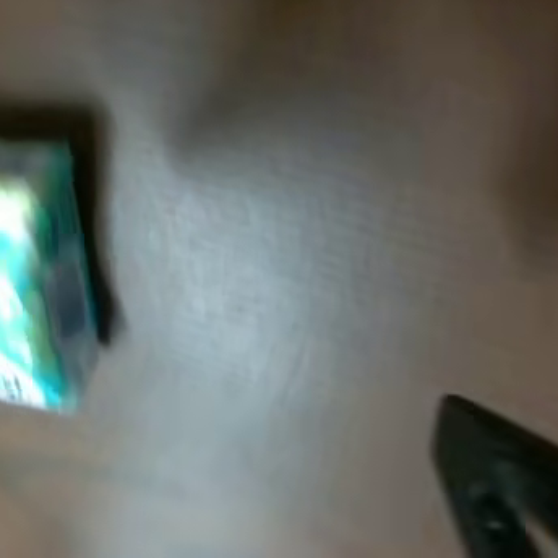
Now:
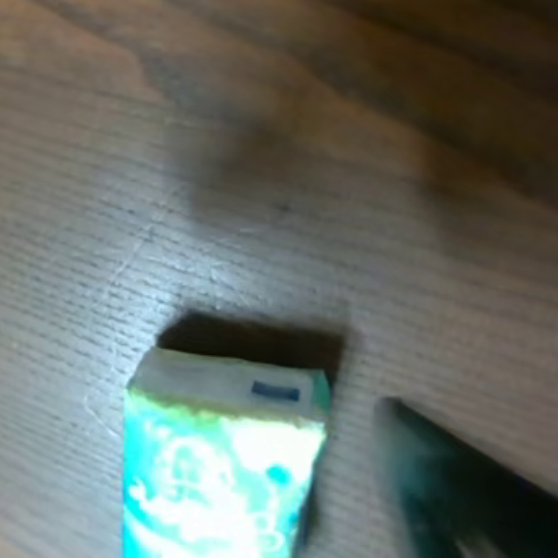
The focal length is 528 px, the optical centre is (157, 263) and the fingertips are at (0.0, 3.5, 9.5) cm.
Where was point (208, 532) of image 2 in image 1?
out of view
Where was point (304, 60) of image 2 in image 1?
out of view
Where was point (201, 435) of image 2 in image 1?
out of view
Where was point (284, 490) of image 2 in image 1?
[7, 255]
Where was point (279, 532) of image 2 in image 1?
[17, 300]
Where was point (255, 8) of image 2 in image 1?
out of view
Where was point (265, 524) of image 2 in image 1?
[2, 293]
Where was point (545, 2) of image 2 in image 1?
out of view
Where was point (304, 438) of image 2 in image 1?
[13, 199]
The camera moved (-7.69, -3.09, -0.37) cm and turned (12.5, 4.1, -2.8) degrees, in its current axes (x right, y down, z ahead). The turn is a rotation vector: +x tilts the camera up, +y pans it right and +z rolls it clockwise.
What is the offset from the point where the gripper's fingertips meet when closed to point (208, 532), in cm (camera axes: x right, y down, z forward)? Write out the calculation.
Match in image 1: out of view, so can't triangulate
Depth by eye ≈ 13.3 cm
Right of the camera = (x − centre x) × depth / focal length = (208 − 157) × 13.3 / 528 = 1.3 cm
Down from the camera = (y − centre y) × depth / focal length = (532 − 263) × 13.3 / 528 = 6.8 cm
Offset = (right, down, depth) − fingertips = (1.3, 6.8, 13.3) − (0.0, 3.5, 9.5) = (1.3, 3.3, 3.8) cm
Would closing now pinch that exact spot? no
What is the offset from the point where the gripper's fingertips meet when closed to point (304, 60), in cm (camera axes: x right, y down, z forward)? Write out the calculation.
Match in image 1: out of view, so can't triangulate
Depth by eye ≈ 12.8 cm
Right of the camera = (x − centre x) × depth / focal length = (304 − 157) × 12.8 / 528 = 3.6 cm
Down from the camera = (y − centre y) × depth / focal length = (60 − 263) × 12.8 / 528 = -4.9 cm
Offset = (right, down, depth) − fingertips = (3.6, -4.9, 12.8) − (0.0, 3.5, 9.5) = (3.6, -8.4, 3.3) cm
Would closing now pinch that exact spot? no
